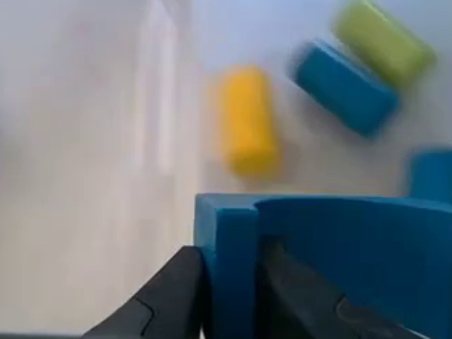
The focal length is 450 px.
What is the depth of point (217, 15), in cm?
33.9
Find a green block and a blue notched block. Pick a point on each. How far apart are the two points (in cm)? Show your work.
Green block: at (389, 48), depth ≈ 25.3 cm
Blue notched block: at (349, 91), depth ≈ 24.7 cm
Difference in the image plane ≈ 3.7 cm
Depth difference = 25.3 − 24.7 = 0.6 cm
Straight-line distance = √(difference in the image plane² + depth difference²) = √(3.7² + 0.6²) = 3.7 cm
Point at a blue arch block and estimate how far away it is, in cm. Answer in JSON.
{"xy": [401, 250], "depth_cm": 11.0}
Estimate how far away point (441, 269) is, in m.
0.103
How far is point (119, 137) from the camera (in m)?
0.311
